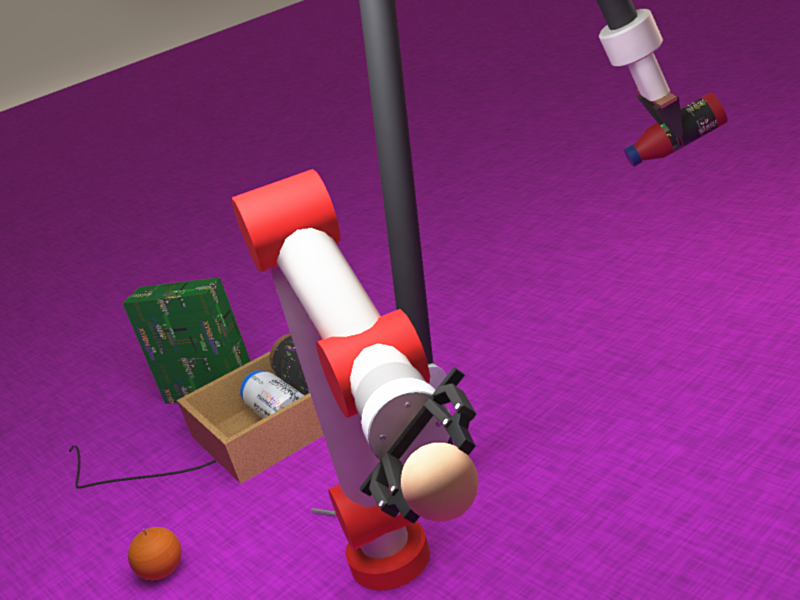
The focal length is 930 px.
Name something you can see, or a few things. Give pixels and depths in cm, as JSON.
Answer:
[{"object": "ball", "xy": [439, 482], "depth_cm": 65.6}]

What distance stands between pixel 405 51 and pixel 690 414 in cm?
304.3

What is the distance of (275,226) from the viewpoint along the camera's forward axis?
34.86 inches

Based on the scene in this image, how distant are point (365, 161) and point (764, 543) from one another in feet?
6.20

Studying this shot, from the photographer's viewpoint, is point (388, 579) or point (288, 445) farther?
point (288, 445)

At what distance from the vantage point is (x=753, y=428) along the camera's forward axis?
122.9 cm

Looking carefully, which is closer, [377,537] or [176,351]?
[377,537]

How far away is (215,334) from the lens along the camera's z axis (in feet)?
5.20

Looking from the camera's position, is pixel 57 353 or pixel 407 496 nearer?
pixel 407 496

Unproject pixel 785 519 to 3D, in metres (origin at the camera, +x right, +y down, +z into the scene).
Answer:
(0.446, 0.254, 1.072)

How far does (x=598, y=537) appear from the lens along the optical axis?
1.12 meters

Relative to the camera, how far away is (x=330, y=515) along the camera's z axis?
1.28 meters

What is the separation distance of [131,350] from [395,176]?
104.1 centimetres

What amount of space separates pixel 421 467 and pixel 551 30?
331.2 centimetres

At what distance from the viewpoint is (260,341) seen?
6.001ft

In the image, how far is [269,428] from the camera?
141.1cm

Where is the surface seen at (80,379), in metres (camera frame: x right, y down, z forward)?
(-0.648, 0.161, 1.877)

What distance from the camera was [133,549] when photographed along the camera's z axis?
48.36 inches
